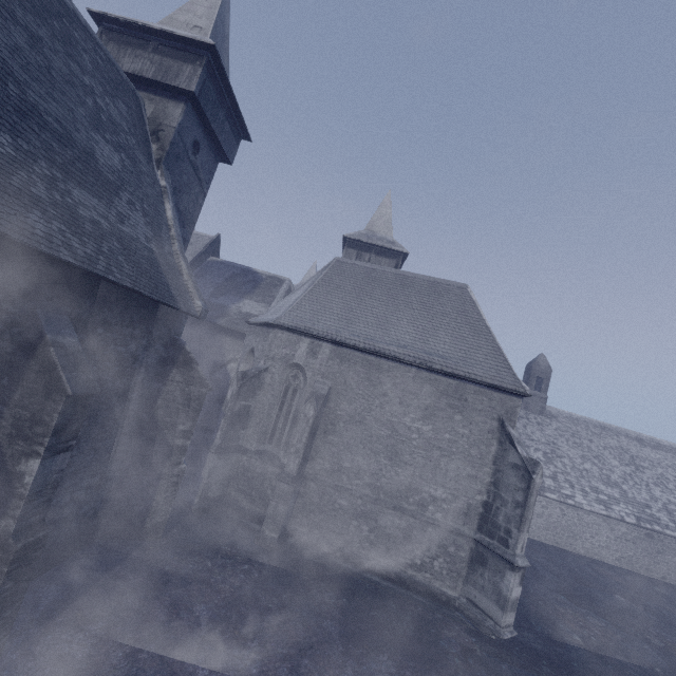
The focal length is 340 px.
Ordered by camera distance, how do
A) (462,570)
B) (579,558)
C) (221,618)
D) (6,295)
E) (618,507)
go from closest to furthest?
(6,295), (221,618), (462,570), (579,558), (618,507)

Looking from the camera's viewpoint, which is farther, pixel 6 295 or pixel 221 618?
pixel 221 618

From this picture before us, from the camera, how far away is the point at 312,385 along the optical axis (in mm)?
13672

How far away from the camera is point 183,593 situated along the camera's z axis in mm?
8570

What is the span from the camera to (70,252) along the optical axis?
5801 millimetres

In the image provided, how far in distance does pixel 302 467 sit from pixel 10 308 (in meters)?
9.76

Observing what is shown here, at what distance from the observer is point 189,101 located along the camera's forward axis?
11516 millimetres

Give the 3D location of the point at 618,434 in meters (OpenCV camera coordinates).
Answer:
(23.23, 8.01, 28.00)

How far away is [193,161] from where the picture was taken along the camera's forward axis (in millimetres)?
12656

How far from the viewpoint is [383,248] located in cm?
2238

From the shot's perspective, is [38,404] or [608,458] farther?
[608,458]

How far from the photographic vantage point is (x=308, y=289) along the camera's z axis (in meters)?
16.0

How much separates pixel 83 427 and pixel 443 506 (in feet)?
36.5

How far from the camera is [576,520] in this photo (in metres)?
21.8

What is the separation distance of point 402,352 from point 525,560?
765 centimetres

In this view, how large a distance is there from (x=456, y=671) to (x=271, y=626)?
4927 mm

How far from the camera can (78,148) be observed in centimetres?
729

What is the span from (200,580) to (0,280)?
28.2 ft

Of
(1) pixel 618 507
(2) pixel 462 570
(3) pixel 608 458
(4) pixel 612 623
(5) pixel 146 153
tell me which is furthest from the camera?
(3) pixel 608 458

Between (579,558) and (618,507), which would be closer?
(579,558)

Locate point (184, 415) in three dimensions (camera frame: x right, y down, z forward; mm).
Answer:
(-4767, 2408, 10484)

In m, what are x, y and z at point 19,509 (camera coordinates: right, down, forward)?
(-5.15, 2.78, 5.46)

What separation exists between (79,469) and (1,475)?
108 inches
